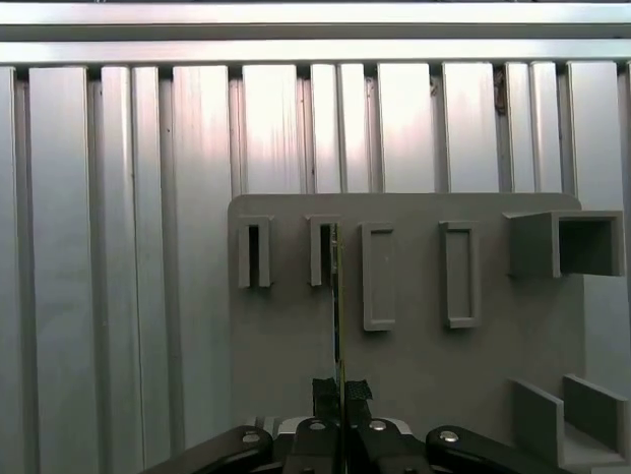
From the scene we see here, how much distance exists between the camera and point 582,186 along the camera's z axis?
0.804 feet

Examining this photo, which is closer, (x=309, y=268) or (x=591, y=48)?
(x=309, y=268)

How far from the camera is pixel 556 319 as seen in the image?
234 mm

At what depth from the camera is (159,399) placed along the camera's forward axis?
22.3cm

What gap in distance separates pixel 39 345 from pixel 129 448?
7.6 centimetres

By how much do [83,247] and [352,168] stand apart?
0.158 meters

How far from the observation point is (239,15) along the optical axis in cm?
23.2

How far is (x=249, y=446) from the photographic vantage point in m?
0.098

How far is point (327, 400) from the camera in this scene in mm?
141

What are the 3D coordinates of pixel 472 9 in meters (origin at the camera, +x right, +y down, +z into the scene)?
(0.095, -0.137, 0.243)

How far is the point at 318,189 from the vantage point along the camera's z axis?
233 millimetres

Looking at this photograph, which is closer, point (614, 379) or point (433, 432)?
point (433, 432)

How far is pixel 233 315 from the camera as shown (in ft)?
0.724

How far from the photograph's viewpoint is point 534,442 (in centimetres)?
21.0

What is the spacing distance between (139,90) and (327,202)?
0.125 m

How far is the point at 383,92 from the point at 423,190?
63 mm

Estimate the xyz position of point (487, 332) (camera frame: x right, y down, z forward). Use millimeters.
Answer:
(99, 55, 230)

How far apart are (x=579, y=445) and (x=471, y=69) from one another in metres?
0.215

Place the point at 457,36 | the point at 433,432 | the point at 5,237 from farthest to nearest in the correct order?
the point at 457,36 > the point at 5,237 > the point at 433,432

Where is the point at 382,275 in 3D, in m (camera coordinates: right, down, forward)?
(0.036, 0.021, 0.220)

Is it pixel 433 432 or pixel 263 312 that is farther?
pixel 263 312

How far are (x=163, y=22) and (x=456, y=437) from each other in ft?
0.814

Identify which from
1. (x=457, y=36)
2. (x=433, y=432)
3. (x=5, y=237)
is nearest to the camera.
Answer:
(x=433, y=432)
